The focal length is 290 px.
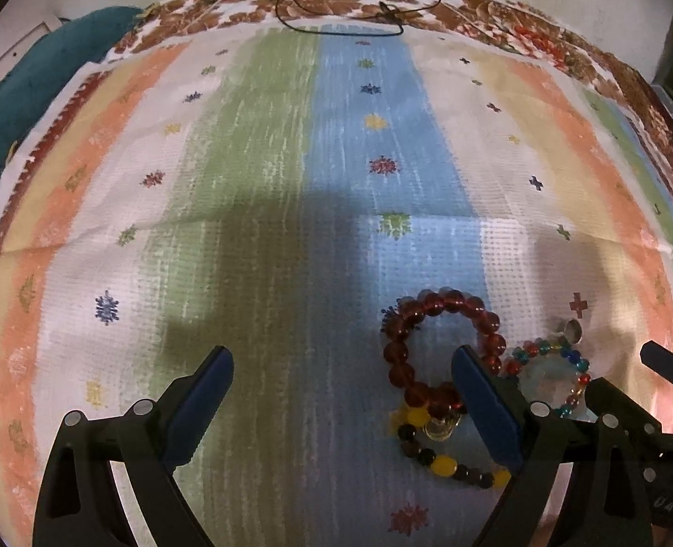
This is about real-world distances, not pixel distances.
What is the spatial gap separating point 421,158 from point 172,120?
240 millimetres

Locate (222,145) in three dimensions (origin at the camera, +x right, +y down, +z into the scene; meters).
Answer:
(-0.094, -0.105, 0.207)

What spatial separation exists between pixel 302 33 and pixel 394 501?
0.52m

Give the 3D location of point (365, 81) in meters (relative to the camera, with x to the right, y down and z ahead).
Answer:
(0.029, -0.201, 0.252)

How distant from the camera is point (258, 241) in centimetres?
17.1

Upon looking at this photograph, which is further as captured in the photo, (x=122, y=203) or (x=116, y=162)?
(x=116, y=162)

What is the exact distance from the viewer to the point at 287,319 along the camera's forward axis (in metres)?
0.15

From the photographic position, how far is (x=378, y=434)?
129 millimetres

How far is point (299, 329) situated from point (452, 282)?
0.309 feet

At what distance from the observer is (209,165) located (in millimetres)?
198

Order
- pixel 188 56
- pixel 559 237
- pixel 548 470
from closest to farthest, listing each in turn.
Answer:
pixel 548 470 → pixel 559 237 → pixel 188 56

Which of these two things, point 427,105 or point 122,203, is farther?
point 427,105

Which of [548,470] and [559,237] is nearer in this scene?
[548,470]

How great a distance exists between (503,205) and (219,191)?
0.21 m

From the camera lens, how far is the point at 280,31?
0.32 m

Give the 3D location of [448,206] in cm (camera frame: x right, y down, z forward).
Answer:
(7.8, -4.7, 18.5)

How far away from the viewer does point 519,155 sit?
216mm

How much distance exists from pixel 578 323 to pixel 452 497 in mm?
145

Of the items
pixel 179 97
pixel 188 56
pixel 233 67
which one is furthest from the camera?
pixel 188 56

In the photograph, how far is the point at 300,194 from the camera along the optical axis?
7.36 inches

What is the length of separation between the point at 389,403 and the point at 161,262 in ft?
0.53

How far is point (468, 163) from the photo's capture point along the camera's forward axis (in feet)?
0.67

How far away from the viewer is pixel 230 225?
0.17 meters
